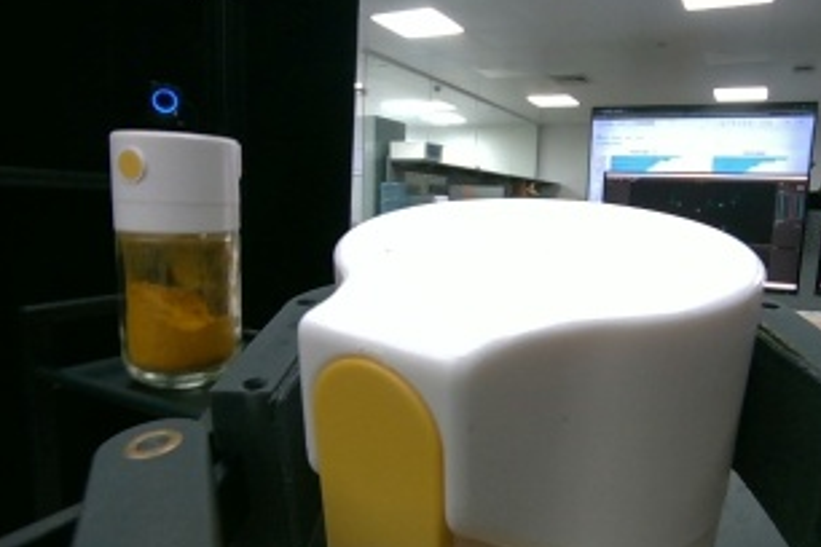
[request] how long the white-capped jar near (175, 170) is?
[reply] 11.6 cm.
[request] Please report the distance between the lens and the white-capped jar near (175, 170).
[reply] 25.8 cm.
